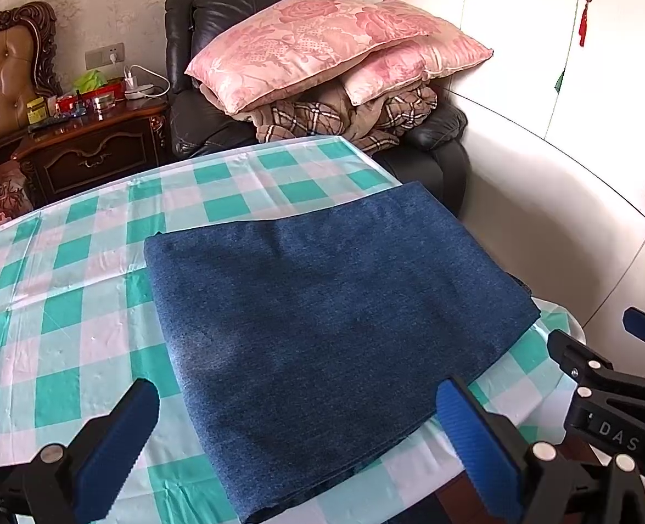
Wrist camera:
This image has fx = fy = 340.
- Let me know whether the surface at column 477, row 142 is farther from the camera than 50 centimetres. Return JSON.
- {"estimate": true}
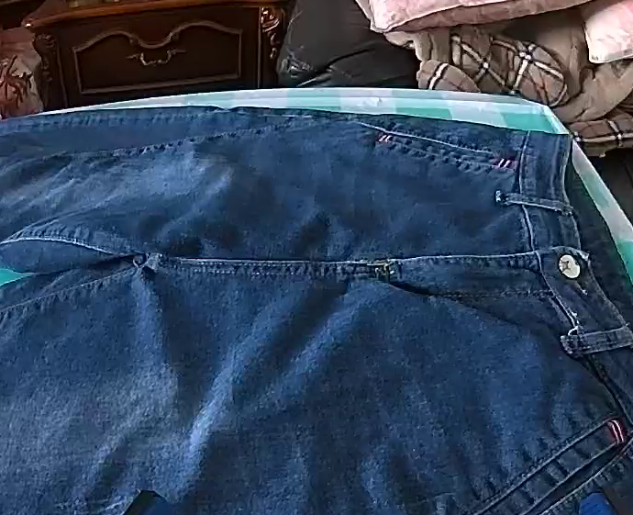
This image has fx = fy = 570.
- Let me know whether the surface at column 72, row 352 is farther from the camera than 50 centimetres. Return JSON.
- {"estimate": false}
